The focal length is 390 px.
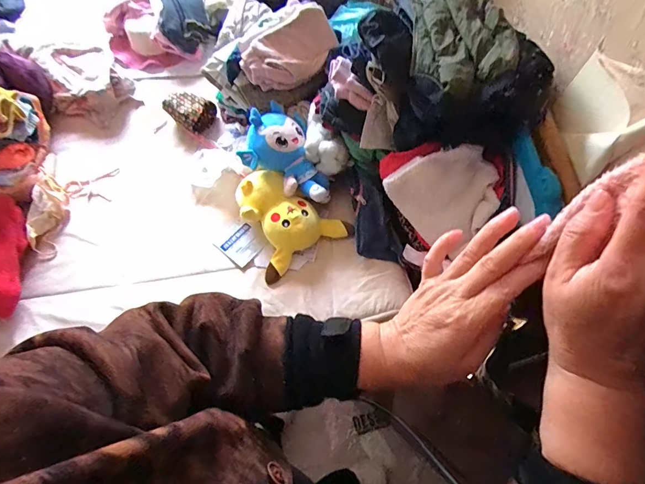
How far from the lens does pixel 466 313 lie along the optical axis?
0.278 metres

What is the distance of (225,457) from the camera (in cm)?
24.0

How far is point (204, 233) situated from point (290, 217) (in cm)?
25.9

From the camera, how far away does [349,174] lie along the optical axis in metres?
1.028

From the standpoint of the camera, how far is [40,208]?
1.022 m

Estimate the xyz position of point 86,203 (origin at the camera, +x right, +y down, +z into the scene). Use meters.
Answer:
(-0.655, -0.106, 1.082)

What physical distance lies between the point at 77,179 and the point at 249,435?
108.4 cm

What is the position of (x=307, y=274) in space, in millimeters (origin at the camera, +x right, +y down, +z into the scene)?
(-40, 85, 1014)

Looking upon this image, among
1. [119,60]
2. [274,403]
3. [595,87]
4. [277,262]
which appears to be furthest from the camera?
[119,60]

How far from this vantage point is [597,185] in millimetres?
231

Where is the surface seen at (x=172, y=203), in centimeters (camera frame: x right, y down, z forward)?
(-42.3, -10.9, 110.3)

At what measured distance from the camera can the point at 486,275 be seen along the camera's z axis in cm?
28.1

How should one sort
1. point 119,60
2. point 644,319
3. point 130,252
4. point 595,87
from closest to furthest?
point 644,319 → point 595,87 → point 130,252 → point 119,60

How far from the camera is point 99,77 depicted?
47.91 inches

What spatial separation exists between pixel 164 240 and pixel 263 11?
0.817 meters

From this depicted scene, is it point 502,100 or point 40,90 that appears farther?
point 40,90

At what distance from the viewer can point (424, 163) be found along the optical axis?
0.897 meters

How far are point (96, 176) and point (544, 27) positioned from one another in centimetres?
121.3

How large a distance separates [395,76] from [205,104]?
2.038 feet

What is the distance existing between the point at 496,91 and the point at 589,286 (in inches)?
26.98

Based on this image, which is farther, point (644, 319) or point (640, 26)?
point (640, 26)

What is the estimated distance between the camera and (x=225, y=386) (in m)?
0.287

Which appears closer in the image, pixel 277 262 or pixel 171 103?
pixel 277 262
